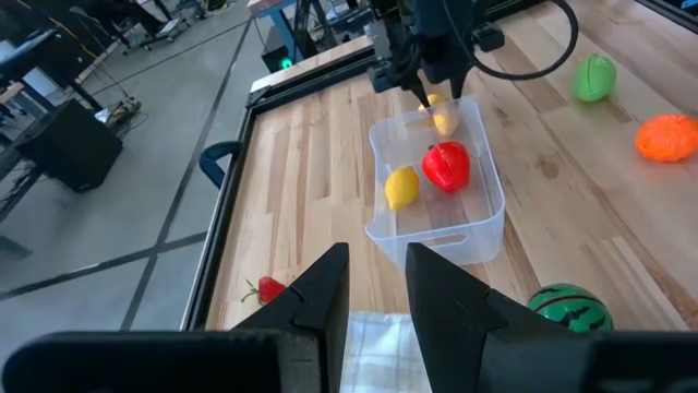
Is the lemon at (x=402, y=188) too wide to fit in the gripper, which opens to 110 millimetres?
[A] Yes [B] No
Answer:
[B]
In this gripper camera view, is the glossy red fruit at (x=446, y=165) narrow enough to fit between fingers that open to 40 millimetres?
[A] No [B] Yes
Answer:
[A]
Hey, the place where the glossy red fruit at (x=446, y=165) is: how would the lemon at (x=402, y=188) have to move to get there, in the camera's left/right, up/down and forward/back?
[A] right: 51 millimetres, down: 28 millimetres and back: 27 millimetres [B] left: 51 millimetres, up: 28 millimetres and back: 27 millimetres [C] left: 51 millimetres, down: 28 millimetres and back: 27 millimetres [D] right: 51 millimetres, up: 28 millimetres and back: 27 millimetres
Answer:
[D]
